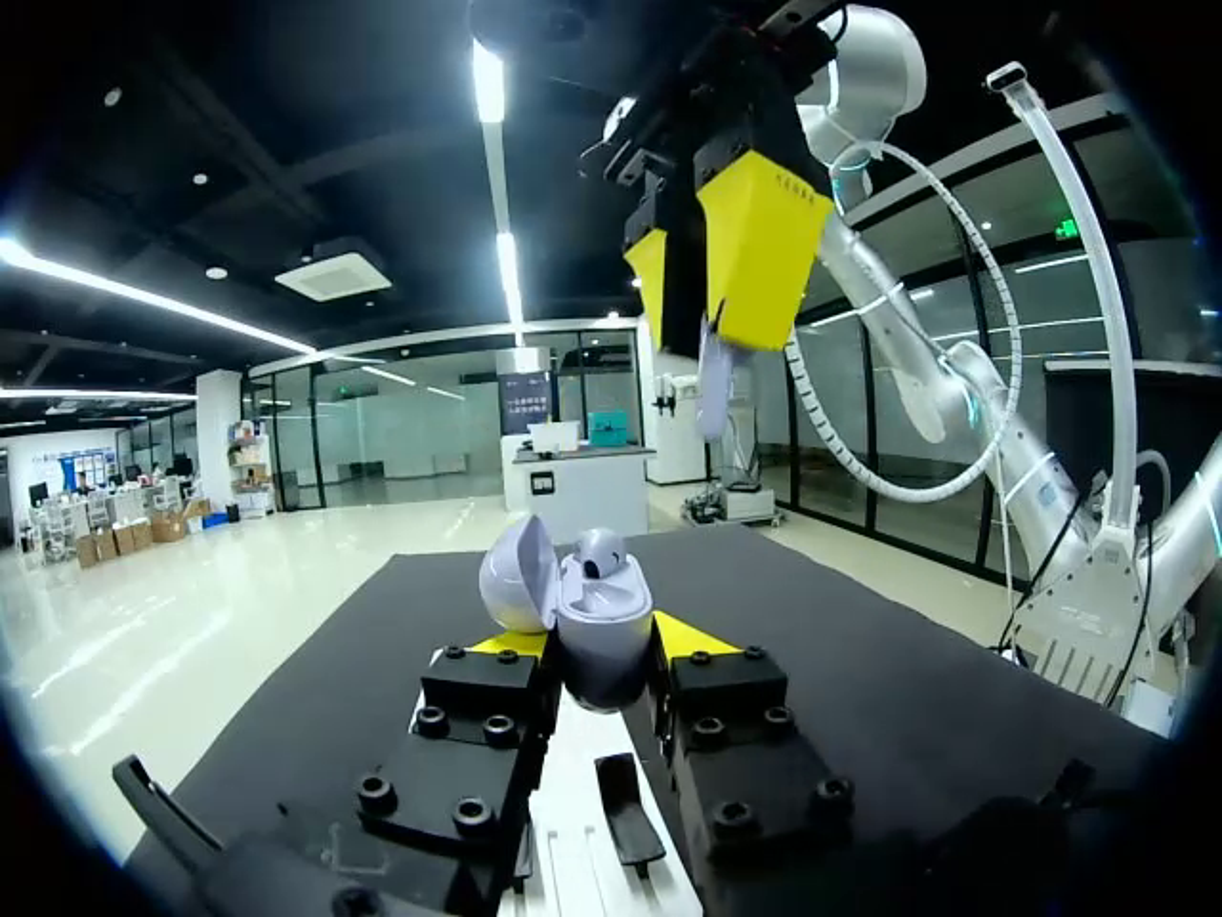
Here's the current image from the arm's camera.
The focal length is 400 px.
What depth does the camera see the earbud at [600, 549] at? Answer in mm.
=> 113 mm
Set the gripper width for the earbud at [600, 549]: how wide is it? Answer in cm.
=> 1.4 cm
